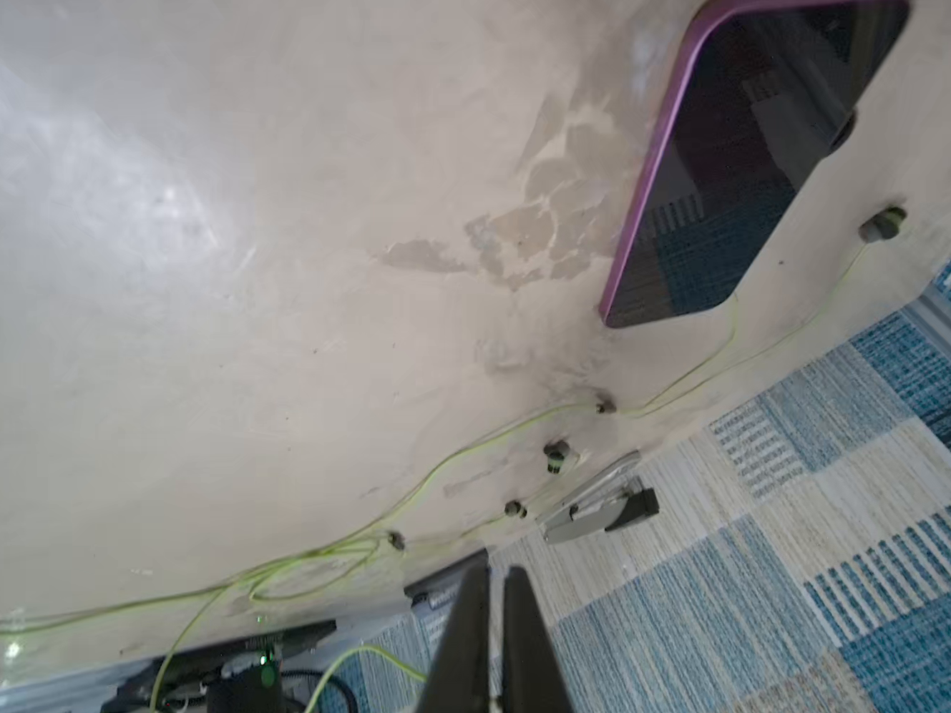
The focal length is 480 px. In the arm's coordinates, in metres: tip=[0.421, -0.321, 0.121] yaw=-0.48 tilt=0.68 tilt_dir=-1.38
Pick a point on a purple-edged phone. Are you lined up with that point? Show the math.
Purple-edged phone: pixel (758, 157)
Spot straight below the gripper: (363, 245)
Gap right in the picture ≈ 0.147 m
Gap up in the picture ≈ -0.012 m (measured parallel to the ground, though from here the point appears above the landing spot)
Picture right, in the arm's axes = (cos(yaw), sin(yaw)) = (cos(-0.48), sin(-0.48)) = (0.887, -0.462)
Picture up, in the arm's axes = (-sin(yaw), cos(yaw)) = (0.462, 0.887)
Move = gap right * picture right + gap up * picture up = 0.147 * (0.887, -0.462) + (-0.012) * (0.462, 0.887) = (0.125, -0.079) m
Target = tip + move = (0.421, -0.321) + (0.125, -0.079) = (0.546, -0.400) m
Length of the move = sqrt(0.125^2 + (-0.079)^2) = 0.148 m
Lined up (within 0.02 m)? 0.148 >= 0.02, so no
